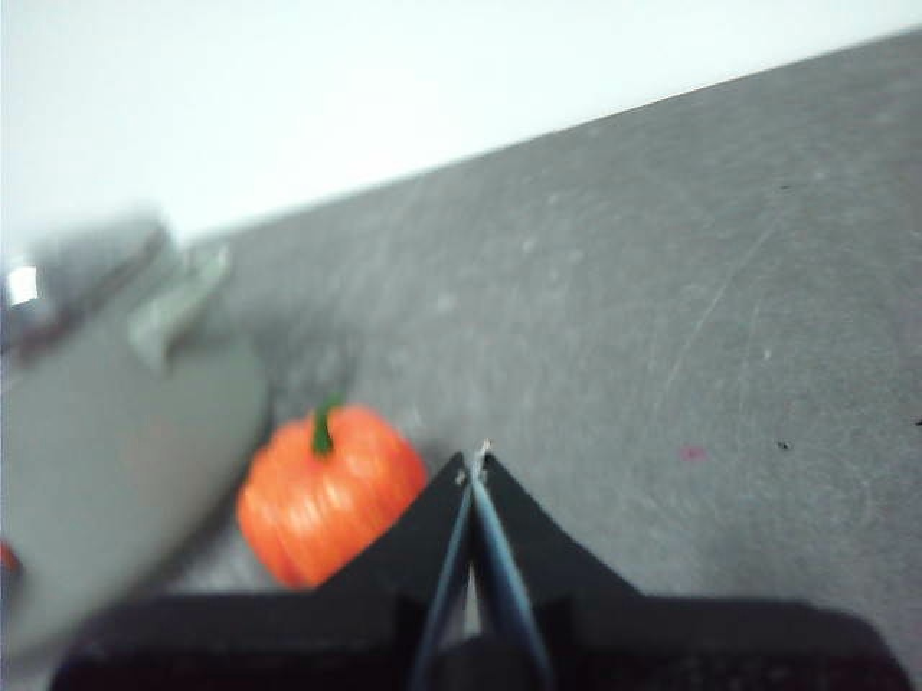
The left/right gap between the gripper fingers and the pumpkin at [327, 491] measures 61 millimetres to the left.
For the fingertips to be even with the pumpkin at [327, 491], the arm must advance 119 millimetres.
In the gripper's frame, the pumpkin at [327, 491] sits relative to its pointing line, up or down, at 86 millimetres down.
